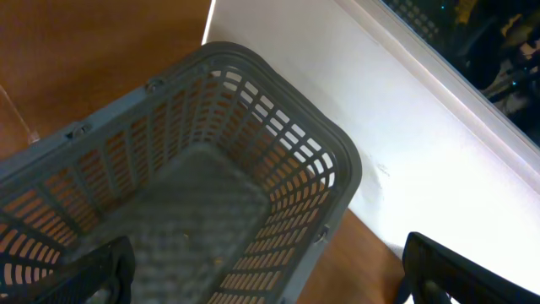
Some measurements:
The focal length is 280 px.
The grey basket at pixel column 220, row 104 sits forty-four centimetres from the gripper's fingertips.
